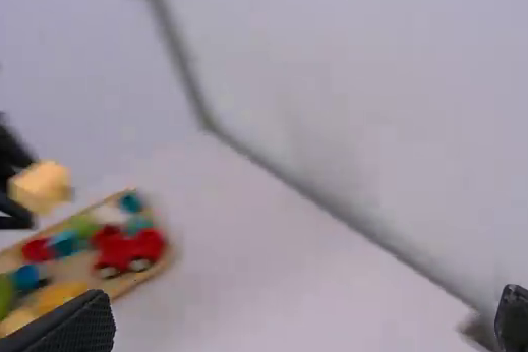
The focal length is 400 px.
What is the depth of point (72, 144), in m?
0.798
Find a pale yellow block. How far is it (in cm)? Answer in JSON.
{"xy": [40, 186], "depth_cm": 30.2}
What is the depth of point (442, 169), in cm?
35.2
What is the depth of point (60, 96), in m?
0.762
